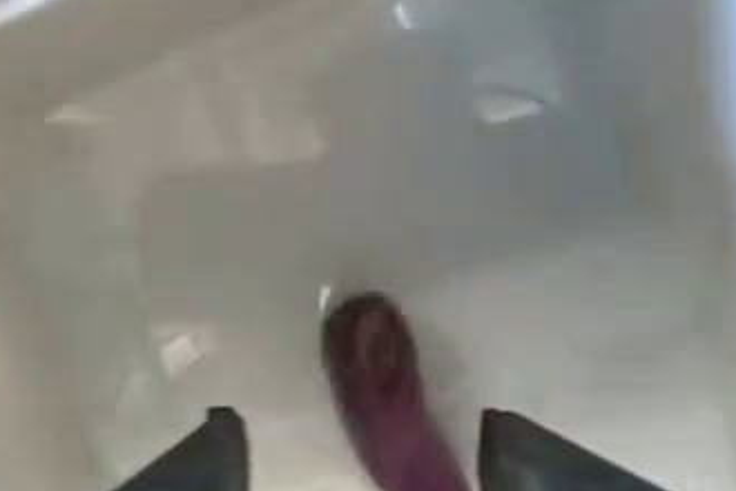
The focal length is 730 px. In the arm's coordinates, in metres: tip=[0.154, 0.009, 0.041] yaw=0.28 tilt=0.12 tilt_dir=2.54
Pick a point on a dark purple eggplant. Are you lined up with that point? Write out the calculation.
Dark purple eggplant: pixel (389, 436)
Where the gripper would land: (365, 343)
Error right in the image ~ 0.005 m
Error up in the image ~ -0.021 m
Image right, in the arm's axes = (cos(yaw), sin(yaw)) = (cos(0.28), sin(0.28)) = (0.961, 0.276)
Image up, in the arm's axes = (-sin(yaw), cos(yaw)) = (-0.276, 0.961)
Move = error right * image right + error up * image up = 0.005 * (0.961, 0.276) + (-0.021) * (-0.276, 0.961) = (0.011, -0.019) m
New position = tip + move = (0.154, 0.009) + (0.011, -0.019) = (0.165, -0.010) m
Distance to move = sqrt(0.011**2 + (-0.019)**2) = 0.022 m
Lined up (within 0.02 m)? 0.022 >= 0.02, so no
